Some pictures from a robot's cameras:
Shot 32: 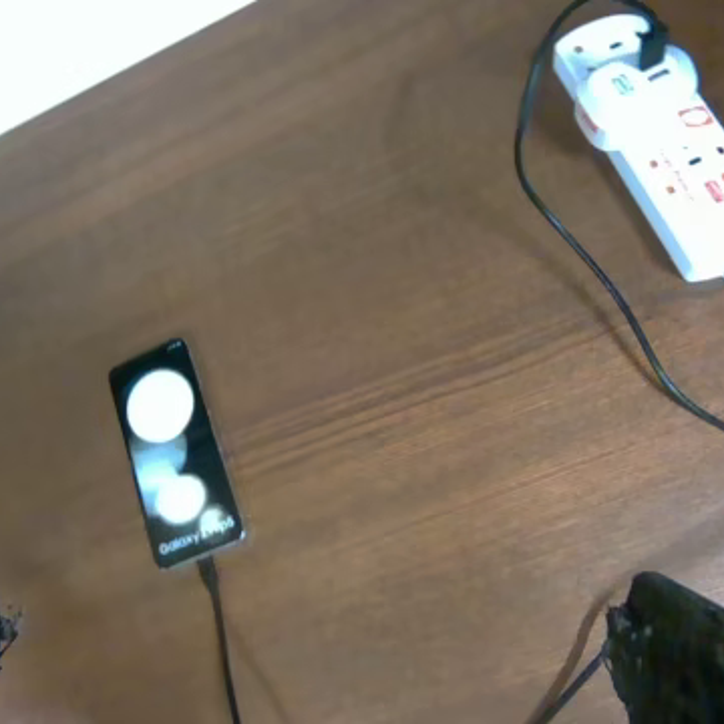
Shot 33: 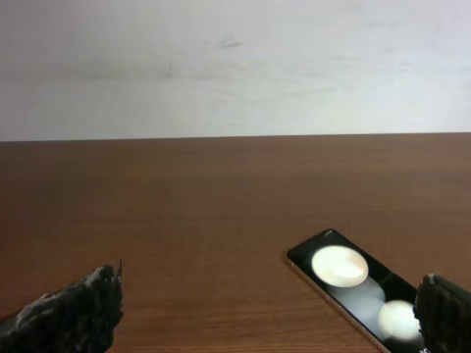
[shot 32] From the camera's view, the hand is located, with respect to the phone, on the right.
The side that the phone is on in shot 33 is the right.
